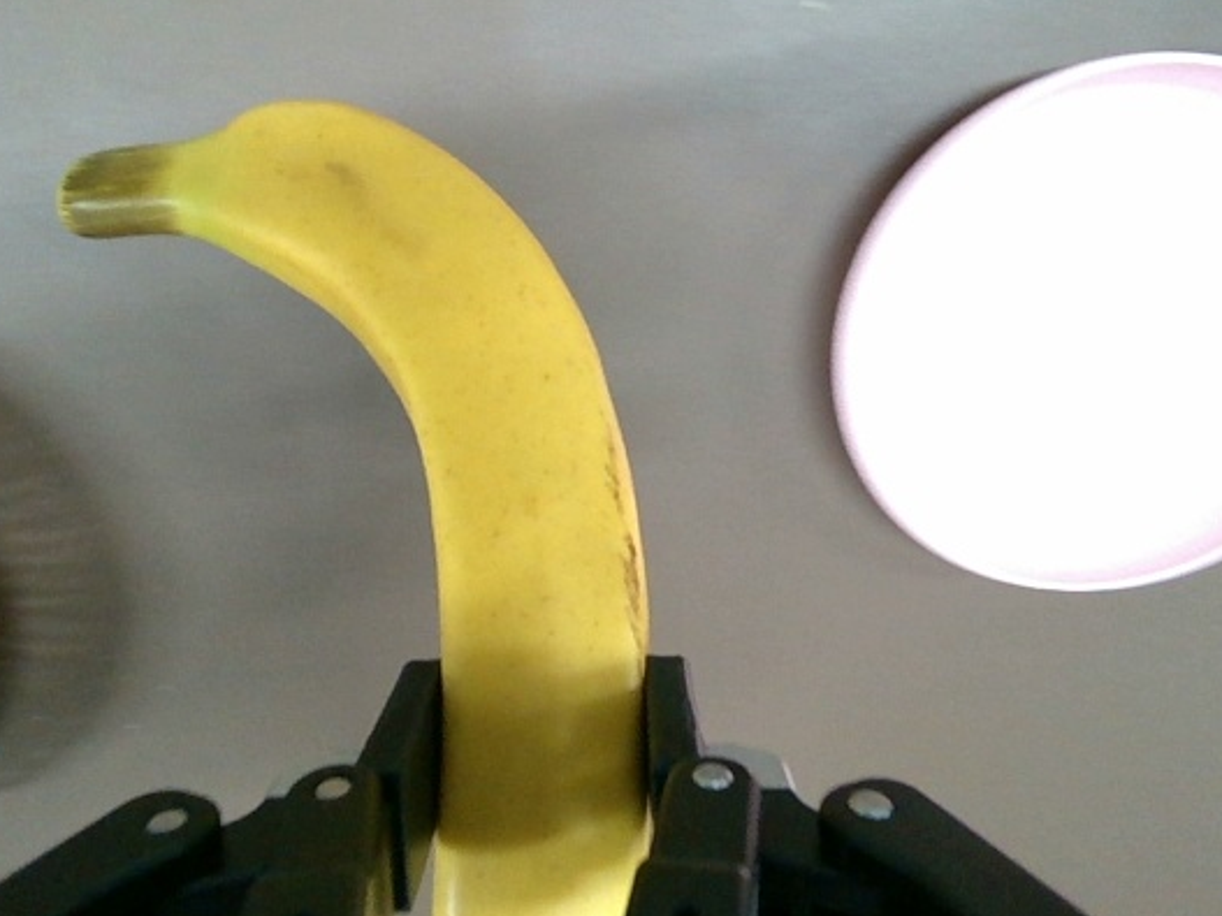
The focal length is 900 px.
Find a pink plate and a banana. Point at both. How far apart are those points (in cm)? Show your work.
Pink plate: at (1086, 365), depth ≈ 33.4 cm
Banana: at (328, 195), depth ≈ 15.2 cm
Difference across the image ≈ 22.9 cm
Depth difference = 33.4 − 15.2 = 18.2 cm
Total distance = √(difference across the image² + depth difference²) = √(22.9² + 18.2²) = 29.3 cm
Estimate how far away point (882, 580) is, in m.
0.375
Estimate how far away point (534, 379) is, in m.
0.146
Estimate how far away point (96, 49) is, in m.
0.322
